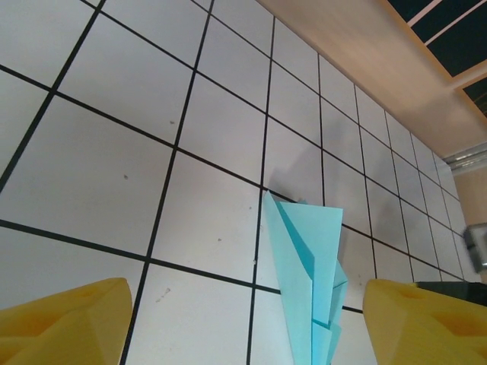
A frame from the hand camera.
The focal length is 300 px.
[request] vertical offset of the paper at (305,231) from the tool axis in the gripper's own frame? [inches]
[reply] Shift 3.4in down.
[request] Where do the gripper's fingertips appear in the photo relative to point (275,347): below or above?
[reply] The gripper's fingertips appear above point (275,347) in the photo.
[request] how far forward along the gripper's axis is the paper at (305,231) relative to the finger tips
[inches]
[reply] 6.1in along the approach axis.
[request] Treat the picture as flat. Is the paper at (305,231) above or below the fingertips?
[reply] In the picture, the paper at (305,231) is above the fingertips.
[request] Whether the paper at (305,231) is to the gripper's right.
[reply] Yep
